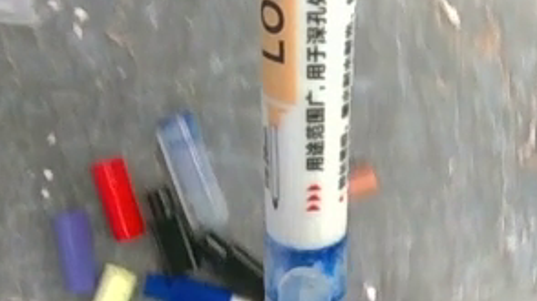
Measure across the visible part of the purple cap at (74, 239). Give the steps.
Real size ~ 3.2 cm
Edges: (69, 210), (84, 293)
Size in pixels = sqrt((84 - 69)**2 + (293 - 210)**2) = 84 px
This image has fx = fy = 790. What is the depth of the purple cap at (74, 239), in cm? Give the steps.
Depth = focal length * real size / size in pixels = 790 * 3.2 / 84 = 30.1 cm
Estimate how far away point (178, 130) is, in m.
0.290
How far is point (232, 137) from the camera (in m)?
0.300
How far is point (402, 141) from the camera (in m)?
0.303
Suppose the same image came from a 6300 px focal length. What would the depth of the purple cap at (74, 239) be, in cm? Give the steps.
Depth = focal length * real size / size in pixels = 6300 * 3.2 / 84 = 240.0 cm
